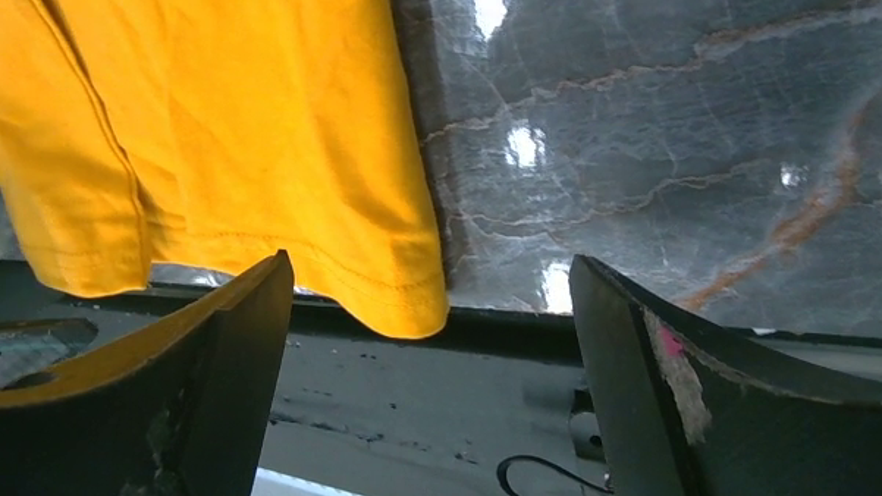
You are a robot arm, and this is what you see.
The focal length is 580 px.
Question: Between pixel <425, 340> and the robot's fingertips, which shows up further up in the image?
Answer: In the image, the robot's fingertips appear further up.

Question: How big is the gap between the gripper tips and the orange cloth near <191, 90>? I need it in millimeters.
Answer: 109 millimeters from the fingertips.

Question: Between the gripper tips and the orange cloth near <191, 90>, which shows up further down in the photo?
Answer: The gripper tips are further down in the photo.

